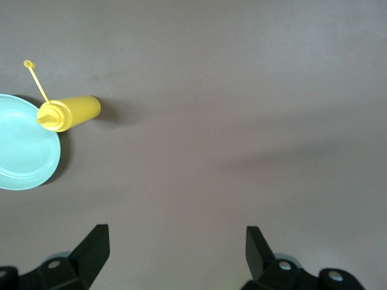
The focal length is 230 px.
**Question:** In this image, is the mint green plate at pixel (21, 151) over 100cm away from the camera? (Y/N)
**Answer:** N.

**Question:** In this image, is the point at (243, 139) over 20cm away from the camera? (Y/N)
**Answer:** Y.

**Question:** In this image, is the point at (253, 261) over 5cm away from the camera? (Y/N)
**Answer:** Y.

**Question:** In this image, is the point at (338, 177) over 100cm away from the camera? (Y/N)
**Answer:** N.

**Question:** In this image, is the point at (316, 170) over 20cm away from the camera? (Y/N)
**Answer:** Y.

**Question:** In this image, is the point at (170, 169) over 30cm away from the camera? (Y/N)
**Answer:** Y.

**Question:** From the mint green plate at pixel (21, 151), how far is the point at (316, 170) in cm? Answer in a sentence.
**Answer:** It's about 65.4cm.

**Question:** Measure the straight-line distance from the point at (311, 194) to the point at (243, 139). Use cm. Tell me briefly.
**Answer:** ~22.2cm

